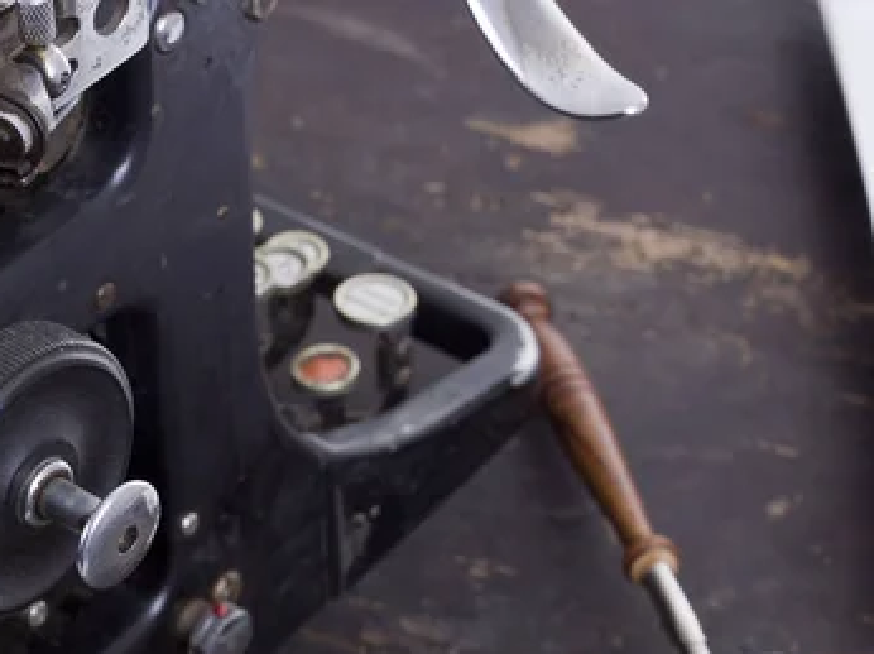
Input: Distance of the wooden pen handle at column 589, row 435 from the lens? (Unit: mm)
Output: 741 millimeters
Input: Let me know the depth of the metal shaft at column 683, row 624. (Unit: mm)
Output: 691 millimeters
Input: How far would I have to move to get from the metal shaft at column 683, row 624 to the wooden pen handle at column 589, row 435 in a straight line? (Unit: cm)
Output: 6.6 centimeters
